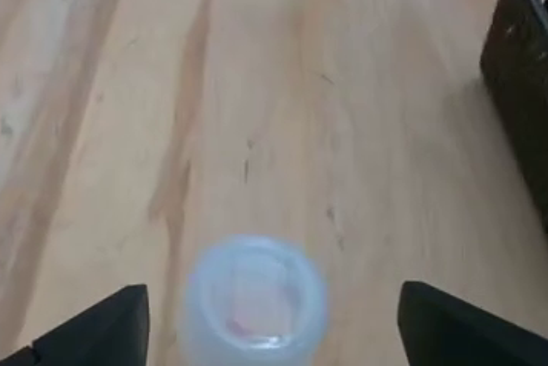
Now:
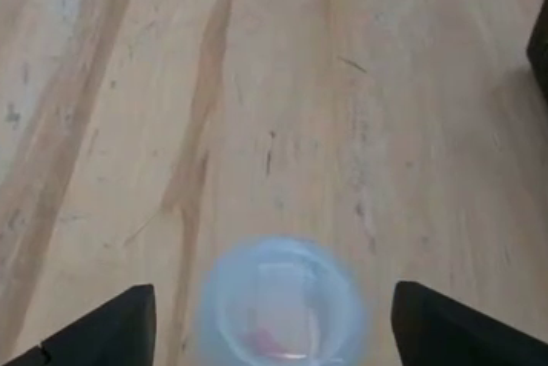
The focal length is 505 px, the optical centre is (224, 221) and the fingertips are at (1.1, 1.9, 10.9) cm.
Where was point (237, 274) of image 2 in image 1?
[219, 270]
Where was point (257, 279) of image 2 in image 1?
[237, 274]
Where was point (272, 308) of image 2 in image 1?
[251, 298]
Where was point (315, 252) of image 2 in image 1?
[288, 250]
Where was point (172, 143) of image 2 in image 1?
[156, 154]
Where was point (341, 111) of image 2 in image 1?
[312, 122]
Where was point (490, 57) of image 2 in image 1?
[447, 71]
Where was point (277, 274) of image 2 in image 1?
[255, 270]
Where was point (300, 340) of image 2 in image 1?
[275, 323]
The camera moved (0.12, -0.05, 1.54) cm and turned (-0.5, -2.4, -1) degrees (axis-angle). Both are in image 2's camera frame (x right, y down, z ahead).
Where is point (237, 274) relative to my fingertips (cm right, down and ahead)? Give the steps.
Same point in image 1: (219, 270)
Lens distortion: small
Corrected for the turn = (219, 270) rotated by (0.5, 2.4, 1) degrees = (239, 266)
Disparity in y = 266 - 274 = -8 px, too small to triangulate
Estimated depth ≈ 9.5 cm
Right of the camera = (x - centre x) × depth / focal length = (237 - 224) × 9.5 / 505 = 0.2 cm
Down from the camera = (y - centre y) × depth / focal length = (274 - 221) × 9.5 / 505 = 1.0 cm
From the fingertips = (right, down, depth) - fingertips = (0.2, 1.0, 9.5) - (1.1, 1.9, 10.9) = (-0.9, -0.9, -1.4) cm
Would closing now pinch that exact spot? maybe
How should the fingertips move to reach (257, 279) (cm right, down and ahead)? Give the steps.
Same point in image 1: (237, 274)
Lens distortion: small
Corrected for the turn = (237, 274) rotated by (0.5, 2.4, 1) degrees = (257, 270)
Disparity in y = 270 - 279 = -9 px, too small to triangulate
Estimated depth ≈ 9.5 cm
Right of the camera = (x - centre x) × depth / focal length = (257 - 224) × 9.5 / 505 = 0.6 cm
Down from the camera = (y - centre y) × depth / focal length = (279 - 221) × 9.5 / 505 = 1.1 cm
From the fingertips = (right, down, depth) - fingertips = (0.6, 1.1, 9.5) - (1.1, 1.9, 10.9) = (-0.5, -0.8, -1.4) cm
Would closing now pinch that exact spot? maybe
